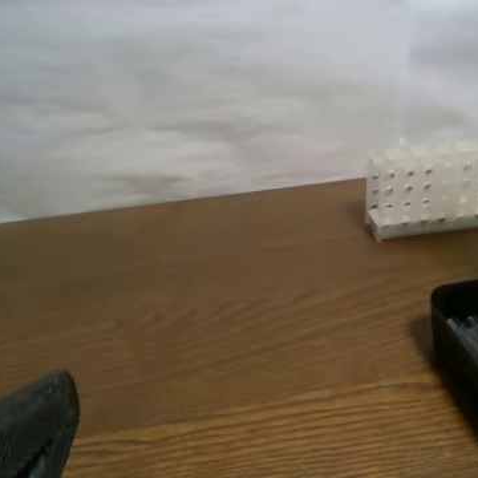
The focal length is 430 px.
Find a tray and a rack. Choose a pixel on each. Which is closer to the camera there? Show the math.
Tray: at (468, 319), depth ≈ 34.9 cm
Rack: at (450, 190), depth ≈ 47.9 cm
Comparison: 34.9 < 47.9
Closer: tray
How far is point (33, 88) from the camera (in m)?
0.53
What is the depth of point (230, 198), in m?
0.62
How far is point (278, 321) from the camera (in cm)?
38.2
